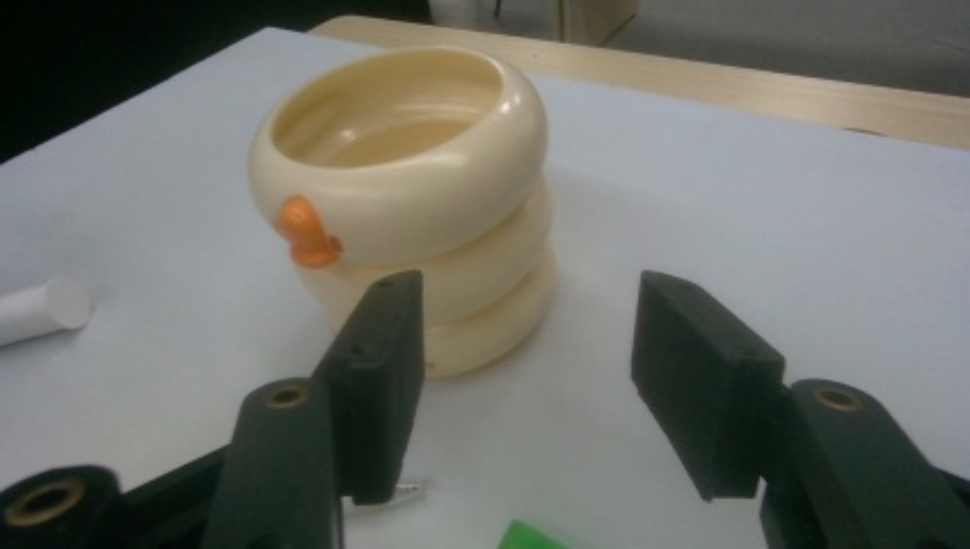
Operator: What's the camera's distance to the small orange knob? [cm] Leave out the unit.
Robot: 14.2
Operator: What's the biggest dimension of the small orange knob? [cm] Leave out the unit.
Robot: 2.0
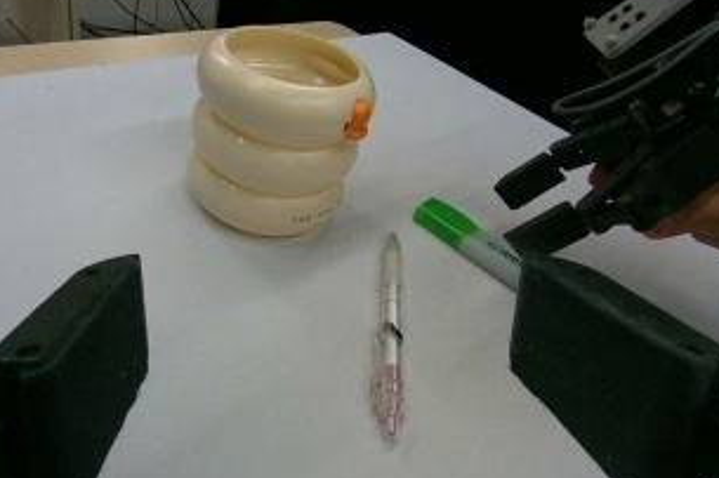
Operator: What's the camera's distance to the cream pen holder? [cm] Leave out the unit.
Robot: 25.2
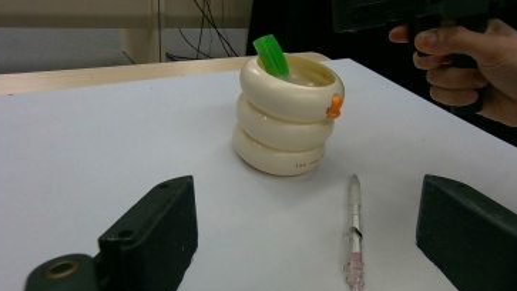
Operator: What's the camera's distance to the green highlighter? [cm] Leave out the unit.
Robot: 28.9
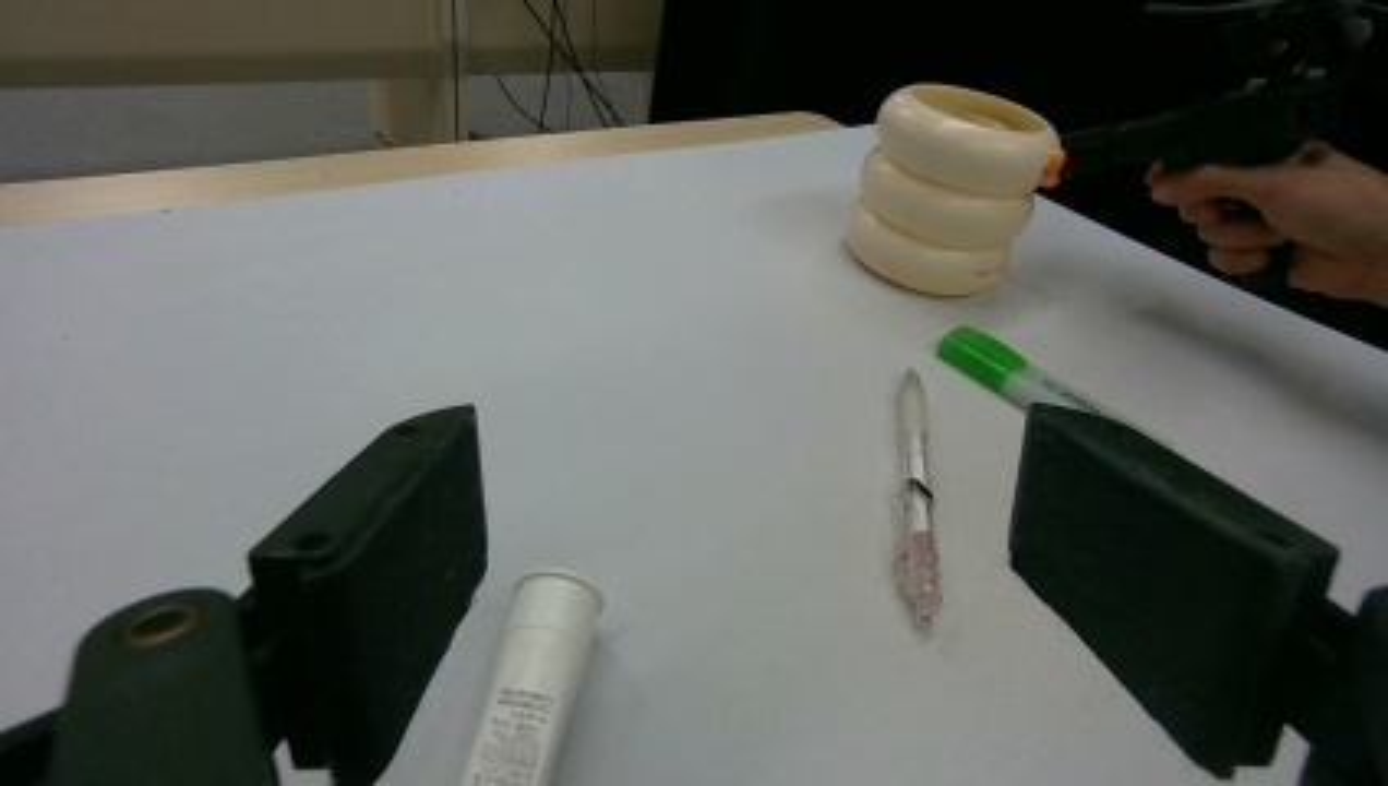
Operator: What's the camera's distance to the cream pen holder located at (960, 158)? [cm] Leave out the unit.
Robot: 36.7
